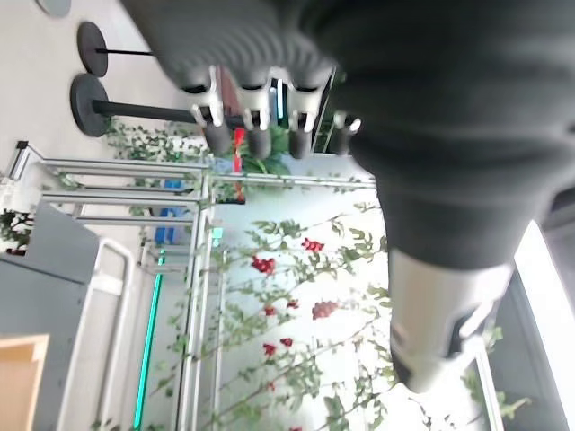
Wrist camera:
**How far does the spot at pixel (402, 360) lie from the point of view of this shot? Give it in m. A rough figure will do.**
The camera is 0.11 m from the spot at pixel (402, 360).

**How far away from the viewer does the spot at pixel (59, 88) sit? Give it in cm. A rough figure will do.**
I'd say 115 cm.

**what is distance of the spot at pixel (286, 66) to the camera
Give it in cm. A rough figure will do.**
Approximately 9 cm.

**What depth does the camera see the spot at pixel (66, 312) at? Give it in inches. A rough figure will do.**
The depth is 24 in.

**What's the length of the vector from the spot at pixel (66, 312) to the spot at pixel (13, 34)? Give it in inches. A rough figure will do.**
The distance is about 39 in.

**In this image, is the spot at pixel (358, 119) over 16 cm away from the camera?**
No

